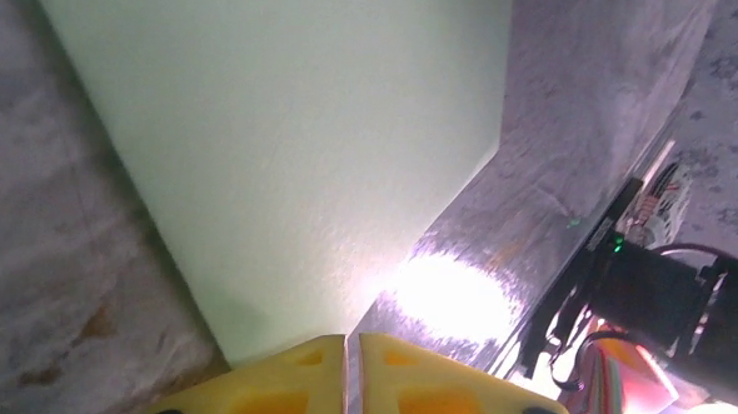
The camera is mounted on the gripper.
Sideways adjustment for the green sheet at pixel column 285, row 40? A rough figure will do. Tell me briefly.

1 cm to the left, approximately.

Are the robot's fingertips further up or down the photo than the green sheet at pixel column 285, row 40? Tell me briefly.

In the photo, the robot's fingertips appear further down.

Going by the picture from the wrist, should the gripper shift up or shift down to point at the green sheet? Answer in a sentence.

Camera frame says up.

